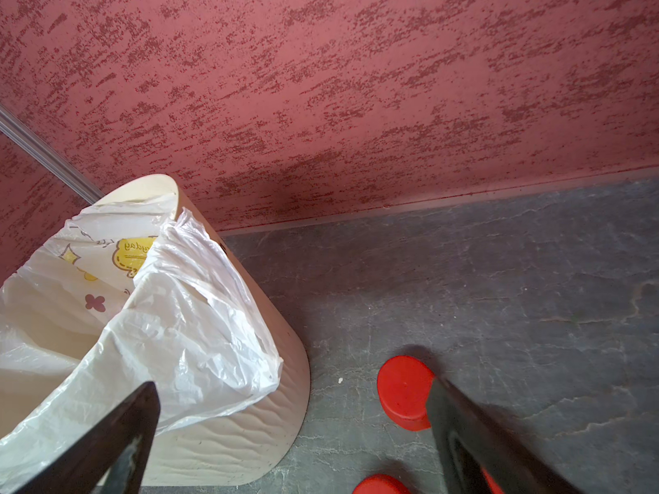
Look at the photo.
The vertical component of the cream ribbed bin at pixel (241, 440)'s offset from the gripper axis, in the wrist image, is 202 mm down.
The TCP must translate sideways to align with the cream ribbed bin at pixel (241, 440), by 50 mm left.
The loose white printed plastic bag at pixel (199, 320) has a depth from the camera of 186 mm.
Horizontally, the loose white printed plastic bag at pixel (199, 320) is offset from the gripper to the left.
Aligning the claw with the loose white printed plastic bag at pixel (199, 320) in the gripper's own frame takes 62 mm left and 39 mm down.
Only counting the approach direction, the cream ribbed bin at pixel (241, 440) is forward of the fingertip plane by 103 mm.
